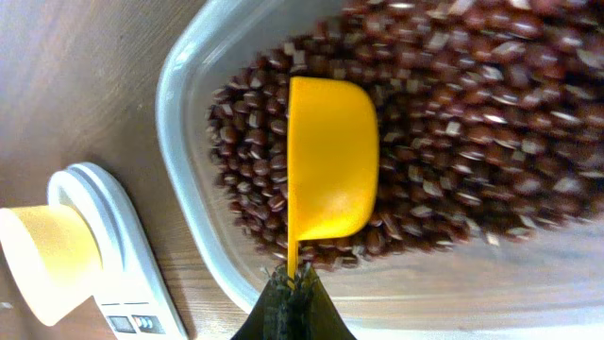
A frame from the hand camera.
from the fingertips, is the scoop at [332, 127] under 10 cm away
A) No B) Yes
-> B
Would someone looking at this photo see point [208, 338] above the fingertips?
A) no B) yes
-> A
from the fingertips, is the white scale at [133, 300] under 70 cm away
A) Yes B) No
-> A
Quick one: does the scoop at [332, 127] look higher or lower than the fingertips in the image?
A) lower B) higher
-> B
